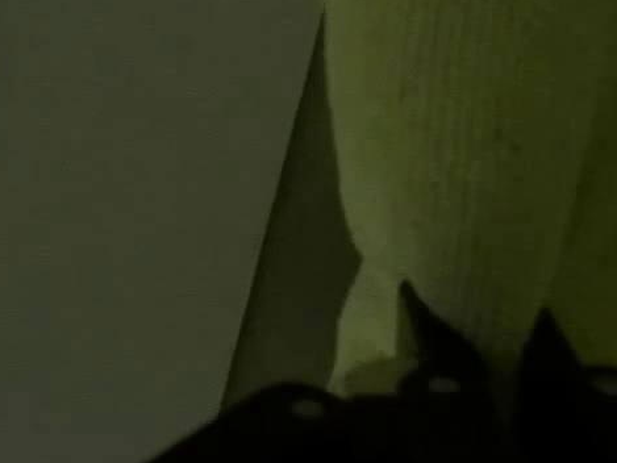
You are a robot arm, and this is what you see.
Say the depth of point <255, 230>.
Point <255, 230> sits about 27.7cm away.
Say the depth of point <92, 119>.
Point <92, 119> sits about 24.1cm away.
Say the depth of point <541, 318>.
Point <541, 318> sits about 15.0cm away.
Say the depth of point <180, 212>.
Point <180, 212> sits about 26.3cm away.
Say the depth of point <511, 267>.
Point <511, 267> sits about 14.2cm away.
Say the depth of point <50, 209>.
Point <50, 209> sits about 24.4cm away.
